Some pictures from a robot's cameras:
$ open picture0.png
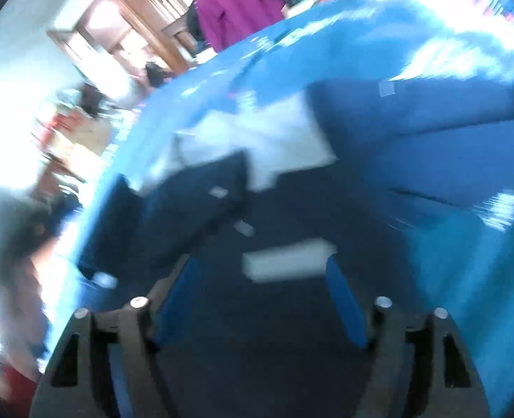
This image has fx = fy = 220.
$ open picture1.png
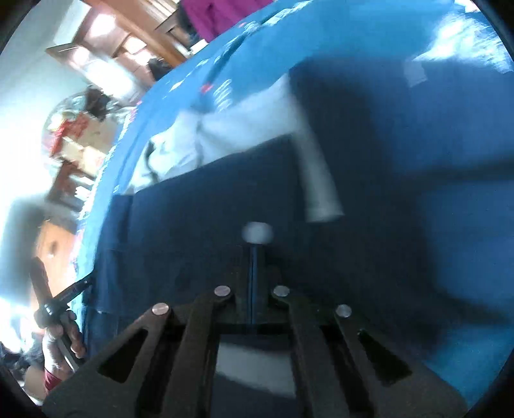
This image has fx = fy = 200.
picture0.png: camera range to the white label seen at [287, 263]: 0.168m.
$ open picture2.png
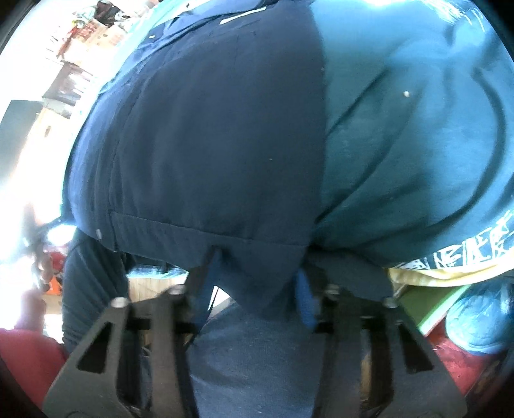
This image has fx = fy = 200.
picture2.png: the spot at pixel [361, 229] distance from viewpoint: 0.096m.
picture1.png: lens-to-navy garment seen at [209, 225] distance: 0.166m.
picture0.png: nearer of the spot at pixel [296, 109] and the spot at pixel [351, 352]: The spot at pixel [351, 352].
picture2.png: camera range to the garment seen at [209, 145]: 0.112m.
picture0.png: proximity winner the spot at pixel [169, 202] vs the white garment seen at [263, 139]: The white garment seen at [263, 139].
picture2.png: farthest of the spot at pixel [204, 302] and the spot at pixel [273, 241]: The spot at pixel [273, 241].
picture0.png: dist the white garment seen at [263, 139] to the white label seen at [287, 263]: 0.161m.
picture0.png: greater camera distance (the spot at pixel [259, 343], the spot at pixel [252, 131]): The spot at pixel [252, 131].
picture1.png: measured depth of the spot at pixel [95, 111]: 1.363m.
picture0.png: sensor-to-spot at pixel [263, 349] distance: 0.146m.
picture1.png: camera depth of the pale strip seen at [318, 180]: 0.128m.
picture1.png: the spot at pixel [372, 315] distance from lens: 0.081m.
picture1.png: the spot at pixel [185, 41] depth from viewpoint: 1.258m.
